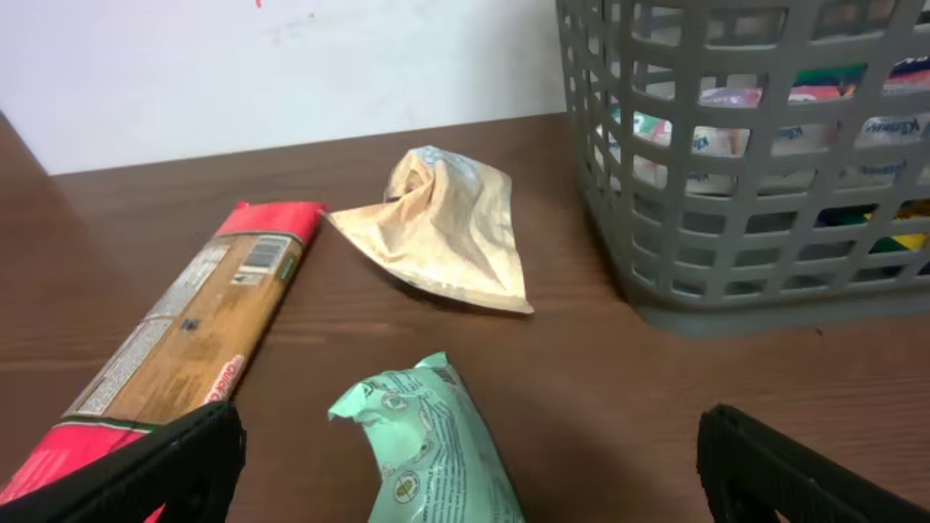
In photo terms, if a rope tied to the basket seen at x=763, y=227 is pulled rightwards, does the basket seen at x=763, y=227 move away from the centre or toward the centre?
Away from the centre.
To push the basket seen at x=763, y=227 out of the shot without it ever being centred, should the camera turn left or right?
Left.
